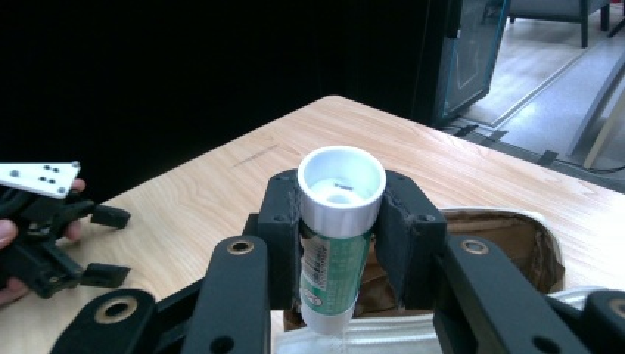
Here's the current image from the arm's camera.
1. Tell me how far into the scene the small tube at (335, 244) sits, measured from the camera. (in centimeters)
Estimated at 9.2 cm.
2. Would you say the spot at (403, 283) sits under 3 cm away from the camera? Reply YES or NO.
NO
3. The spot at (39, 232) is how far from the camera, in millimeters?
It's roughly 301 mm from the lens.
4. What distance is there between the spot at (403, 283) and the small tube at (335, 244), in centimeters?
The distance is about 2.2 cm.
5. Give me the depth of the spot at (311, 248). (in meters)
0.096 m or so.
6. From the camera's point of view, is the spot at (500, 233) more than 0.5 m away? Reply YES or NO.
NO
